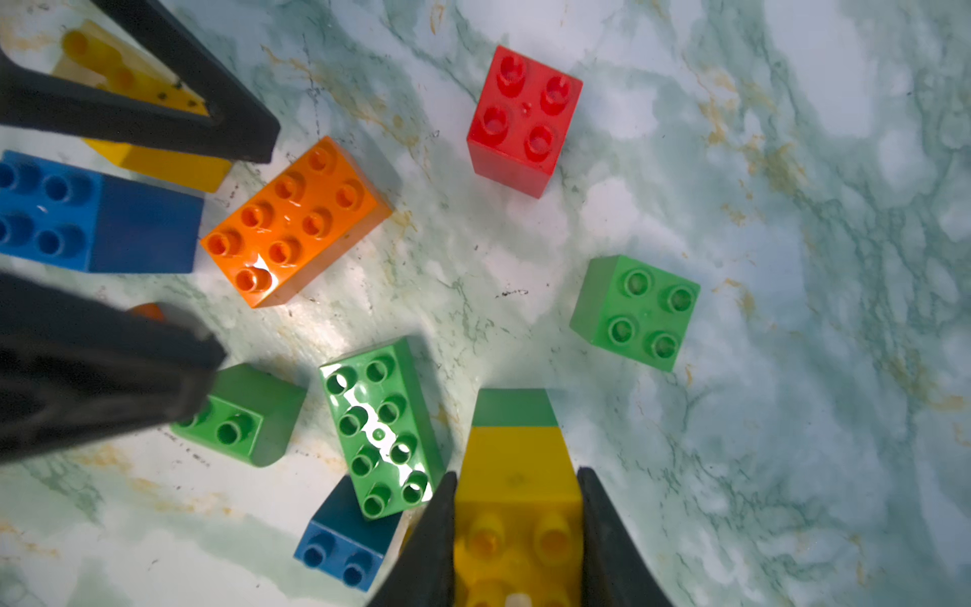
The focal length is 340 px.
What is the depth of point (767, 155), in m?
0.16
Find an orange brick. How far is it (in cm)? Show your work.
Location: (318, 207)
Edges: (230, 281), (361, 172)
Apparent span = √((361 - 230)² + (281 - 172)²) = 170 px
True span ≈ 6.2 cm
Distance = focal length · true span / apparent span = 340 · 6.2 / 170 = 12.4 cm
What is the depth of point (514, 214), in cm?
15.5
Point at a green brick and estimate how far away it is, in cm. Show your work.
Location: (244, 426)
Edges: (222, 453), (256, 369)
Apparent span = √((256 - 222)² + (453 - 369)²) = 91 px
True span ≈ 3.5 cm
Distance = focal length · true span / apparent span = 340 · 3.5 / 91 = 13.1 cm
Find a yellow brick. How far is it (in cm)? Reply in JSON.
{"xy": [517, 494], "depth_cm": 8.4}
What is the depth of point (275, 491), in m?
0.16
